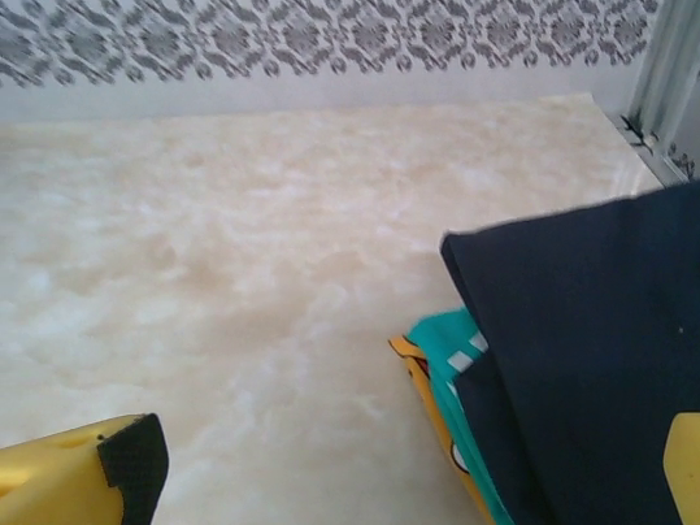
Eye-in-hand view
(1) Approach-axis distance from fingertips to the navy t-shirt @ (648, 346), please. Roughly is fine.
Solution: 9 centimetres
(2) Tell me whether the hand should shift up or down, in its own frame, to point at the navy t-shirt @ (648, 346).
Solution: down
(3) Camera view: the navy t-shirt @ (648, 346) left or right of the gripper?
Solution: right
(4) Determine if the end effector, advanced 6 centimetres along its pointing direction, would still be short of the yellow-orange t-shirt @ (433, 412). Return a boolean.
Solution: true
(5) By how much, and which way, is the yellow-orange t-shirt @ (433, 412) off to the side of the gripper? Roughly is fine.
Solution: right: 1 centimetre
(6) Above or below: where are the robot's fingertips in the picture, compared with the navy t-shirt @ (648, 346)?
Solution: below
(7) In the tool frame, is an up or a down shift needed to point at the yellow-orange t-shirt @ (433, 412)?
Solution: down
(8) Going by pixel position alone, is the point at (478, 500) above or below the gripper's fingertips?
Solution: below
